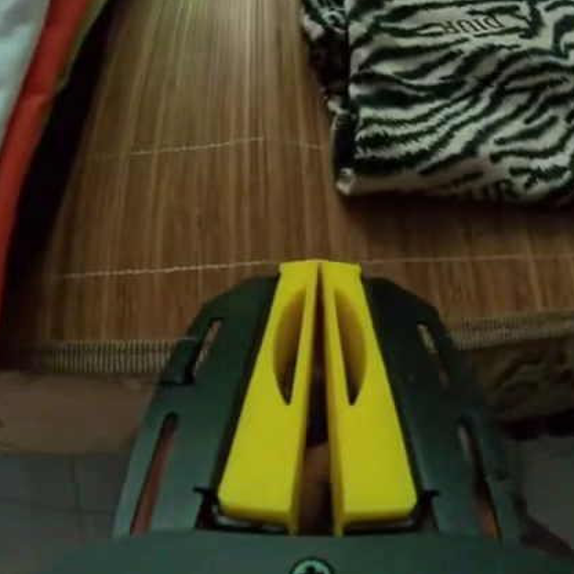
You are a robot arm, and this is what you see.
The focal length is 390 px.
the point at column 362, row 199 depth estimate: 214 millimeters
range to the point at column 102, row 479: 788 millimeters
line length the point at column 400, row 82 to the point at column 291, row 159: 86 millimeters
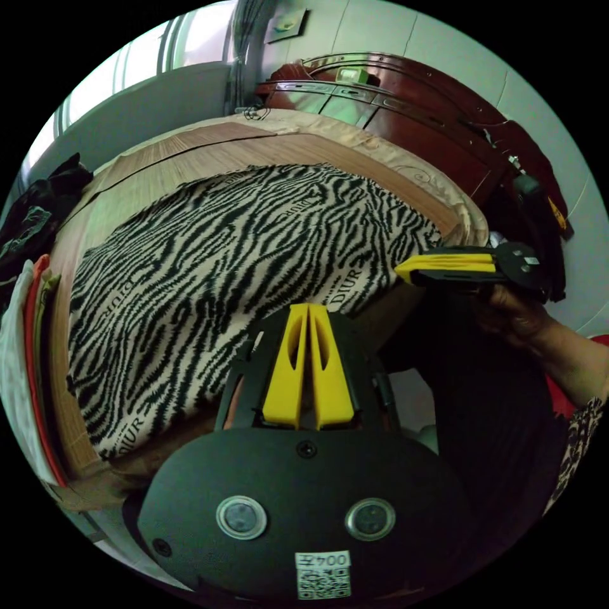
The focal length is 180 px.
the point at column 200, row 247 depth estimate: 203 millimeters
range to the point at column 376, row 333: 262 millimeters
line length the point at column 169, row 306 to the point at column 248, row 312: 88 millimeters
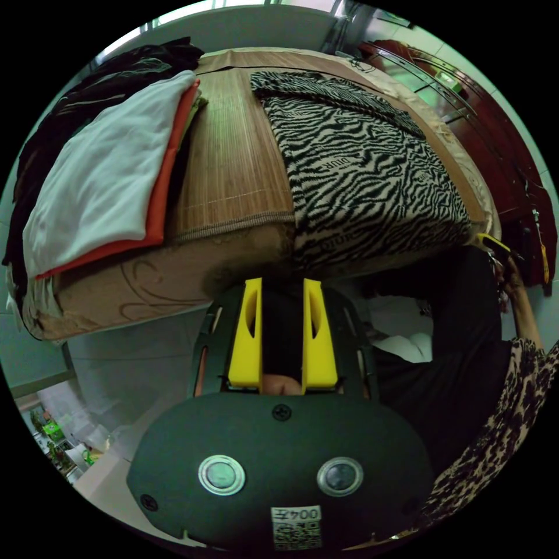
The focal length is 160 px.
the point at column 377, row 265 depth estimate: 387 millimeters
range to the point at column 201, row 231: 208 millimeters
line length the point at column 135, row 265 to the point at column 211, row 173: 193 millimeters
